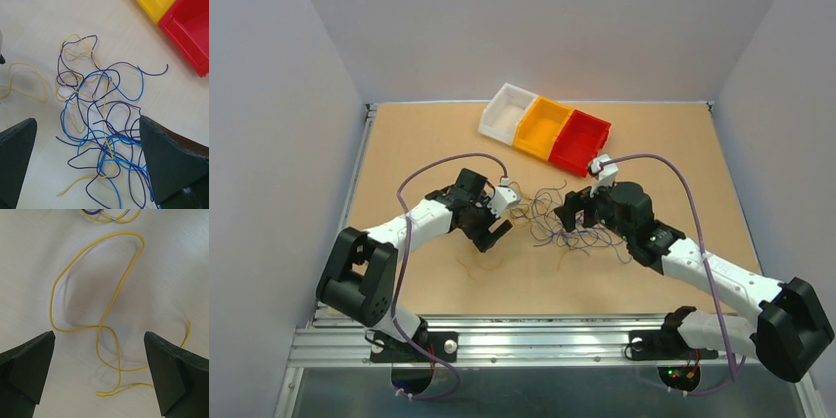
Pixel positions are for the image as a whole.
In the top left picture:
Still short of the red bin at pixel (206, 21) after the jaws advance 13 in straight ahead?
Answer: no
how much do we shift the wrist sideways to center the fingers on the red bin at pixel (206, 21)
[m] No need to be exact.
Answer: right by 0.21 m
